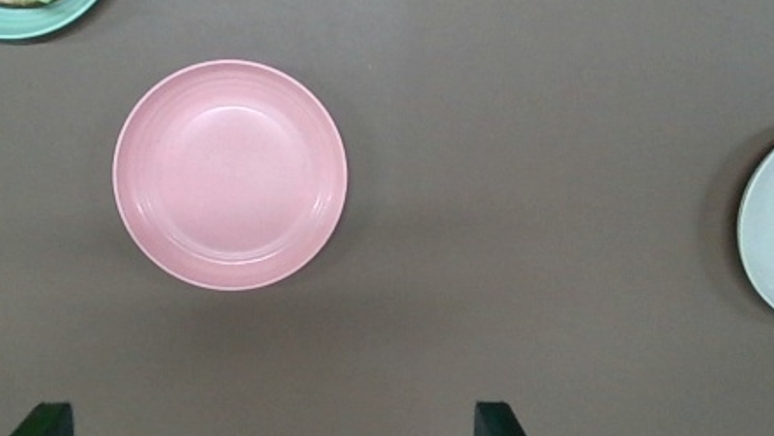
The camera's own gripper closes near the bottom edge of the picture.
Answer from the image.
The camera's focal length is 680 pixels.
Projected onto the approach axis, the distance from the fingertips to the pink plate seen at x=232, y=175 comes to 437 millimeters.
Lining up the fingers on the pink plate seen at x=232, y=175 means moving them 67 millimeters to the left and 11 millimeters up.
